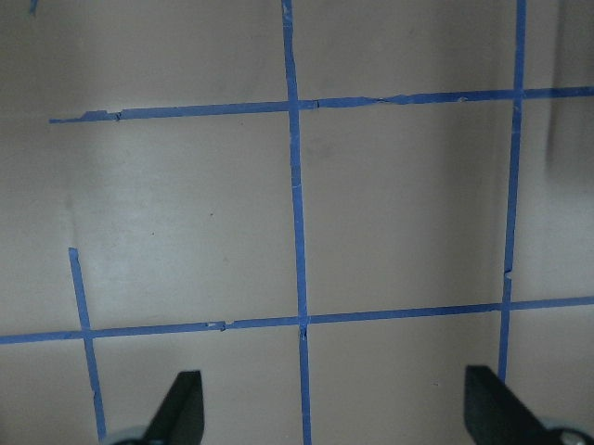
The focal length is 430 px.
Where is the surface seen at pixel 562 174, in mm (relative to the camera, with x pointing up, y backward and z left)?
(53, -476, -292)

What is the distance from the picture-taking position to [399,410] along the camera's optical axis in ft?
1.736

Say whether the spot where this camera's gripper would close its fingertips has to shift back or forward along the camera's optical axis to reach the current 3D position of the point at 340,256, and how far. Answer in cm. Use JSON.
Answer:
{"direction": "forward", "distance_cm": 32.4}

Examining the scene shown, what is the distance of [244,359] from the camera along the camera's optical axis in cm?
50.5

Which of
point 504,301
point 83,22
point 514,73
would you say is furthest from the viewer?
point 504,301

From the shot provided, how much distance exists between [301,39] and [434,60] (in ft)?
0.457

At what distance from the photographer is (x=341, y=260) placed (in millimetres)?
485

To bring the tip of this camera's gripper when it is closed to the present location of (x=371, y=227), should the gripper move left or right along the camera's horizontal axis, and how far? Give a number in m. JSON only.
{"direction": "right", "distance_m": 0.069}

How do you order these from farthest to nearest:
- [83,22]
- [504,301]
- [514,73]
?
[504,301] → [514,73] → [83,22]

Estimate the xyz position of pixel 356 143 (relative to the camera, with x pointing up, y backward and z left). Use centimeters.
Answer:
(8.4, -45.9, -6.1)

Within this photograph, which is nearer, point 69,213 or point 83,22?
point 83,22

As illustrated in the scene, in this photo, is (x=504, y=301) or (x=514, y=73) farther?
(x=504, y=301)

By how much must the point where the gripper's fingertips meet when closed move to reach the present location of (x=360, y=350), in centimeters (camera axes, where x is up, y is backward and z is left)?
(-9.4, -35.0, -6.1)

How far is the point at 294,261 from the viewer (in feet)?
1.585

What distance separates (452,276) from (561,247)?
0.130 meters

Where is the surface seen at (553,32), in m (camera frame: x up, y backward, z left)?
(0.196, -0.444, -0.263)

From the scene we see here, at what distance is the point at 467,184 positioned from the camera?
473 mm

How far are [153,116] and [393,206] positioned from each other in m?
0.272

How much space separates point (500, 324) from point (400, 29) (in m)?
0.353

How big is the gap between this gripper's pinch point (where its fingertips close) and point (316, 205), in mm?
320

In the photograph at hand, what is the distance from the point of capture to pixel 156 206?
463mm

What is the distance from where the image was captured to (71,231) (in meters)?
0.464

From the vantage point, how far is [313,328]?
501 mm

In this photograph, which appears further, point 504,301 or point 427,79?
point 504,301

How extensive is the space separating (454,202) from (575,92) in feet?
0.562

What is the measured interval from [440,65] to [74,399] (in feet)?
1.824

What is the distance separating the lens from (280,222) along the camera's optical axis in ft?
1.553
